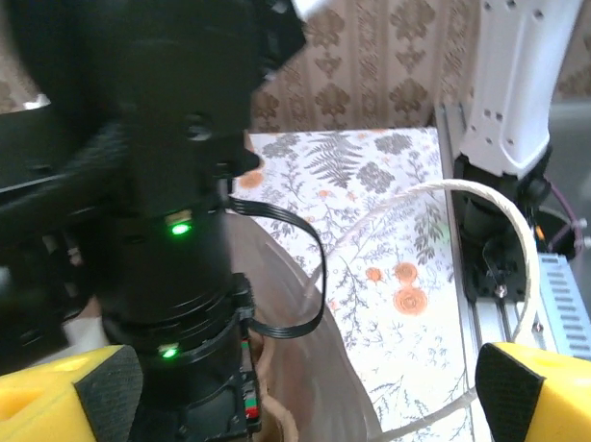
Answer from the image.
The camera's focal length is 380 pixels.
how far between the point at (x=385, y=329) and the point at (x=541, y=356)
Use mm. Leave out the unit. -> 352
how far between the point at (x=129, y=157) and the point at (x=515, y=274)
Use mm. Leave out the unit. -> 449
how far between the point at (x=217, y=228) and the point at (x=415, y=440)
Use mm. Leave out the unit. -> 316
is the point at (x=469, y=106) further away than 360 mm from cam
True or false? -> True.
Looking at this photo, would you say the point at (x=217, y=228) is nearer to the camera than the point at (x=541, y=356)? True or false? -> False.
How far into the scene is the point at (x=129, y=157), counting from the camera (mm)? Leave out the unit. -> 87
